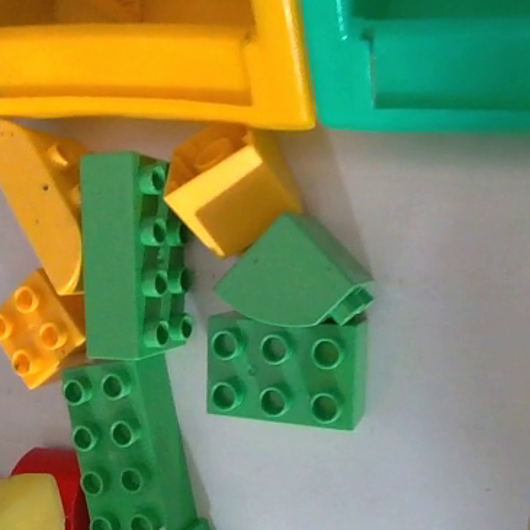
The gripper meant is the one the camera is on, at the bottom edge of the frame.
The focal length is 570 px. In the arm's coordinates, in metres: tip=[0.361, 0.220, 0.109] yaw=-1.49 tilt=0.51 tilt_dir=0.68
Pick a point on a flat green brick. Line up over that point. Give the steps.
Flat green brick: pixel (289, 371)
Where the gripper would land: (383, 390)
Error right in the image ≈ -0.025 m
Error up in the image ≈ 0.008 m
Image right, in the arm's axes = (cos(yaw), sin(yaw)) = (cos(-1.49), sin(-1.49)) = (0.081, -0.997)
Image up, in the arm's axes = (-sin(yaw), cos(yaw)) = (0.997, 0.081)
Move = error right * image right + error up * image up = -0.025 * (0.081, -0.997) + 0.008 * (0.997, 0.081) = (0.006, 0.026) m
Target = tip + move = (0.361, 0.220) + (0.006, 0.026) = (0.367, 0.246) m
Length of the move = sqrt(0.006^2 + 0.026^2) = 0.027 m
Lined up already (within 0.02 m)? 0.027 >= 0.02, so no
